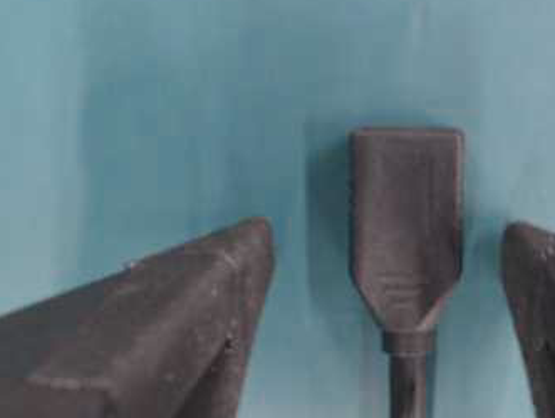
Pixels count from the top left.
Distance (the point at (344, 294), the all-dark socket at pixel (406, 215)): 0.016 metres.
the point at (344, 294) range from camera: 0.150 metres.
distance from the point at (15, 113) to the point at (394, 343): 0.064 metres.
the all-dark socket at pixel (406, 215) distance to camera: 0.157 metres.
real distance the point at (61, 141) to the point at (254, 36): 0.031 metres.
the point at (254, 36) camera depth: 0.146 metres.
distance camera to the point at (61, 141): 0.151 metres.
